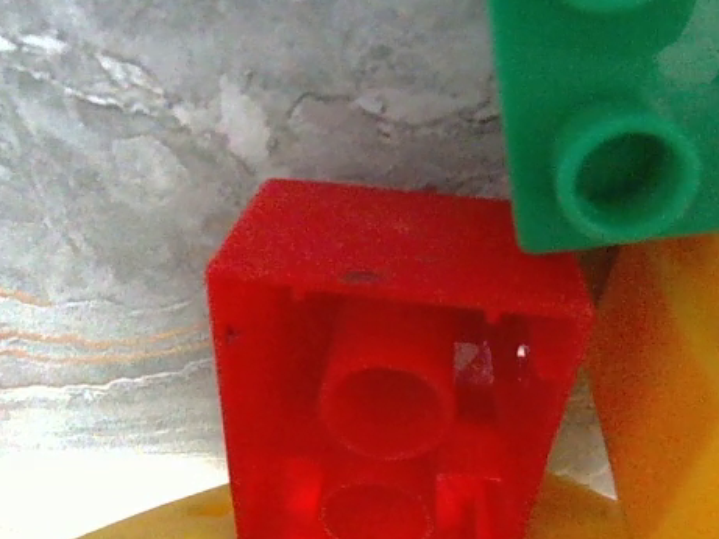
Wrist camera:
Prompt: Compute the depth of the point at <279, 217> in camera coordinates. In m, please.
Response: 0.062 m.

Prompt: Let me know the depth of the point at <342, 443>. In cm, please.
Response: Its depth is about 6.4 cm.

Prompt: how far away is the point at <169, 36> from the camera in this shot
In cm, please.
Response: About 6.5 cm from the camera.

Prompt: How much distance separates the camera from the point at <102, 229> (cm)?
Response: Around 8.0 cm.

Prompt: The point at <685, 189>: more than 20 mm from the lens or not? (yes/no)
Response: yes

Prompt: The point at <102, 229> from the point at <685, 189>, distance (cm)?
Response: Somewhere around 6.8 cm.

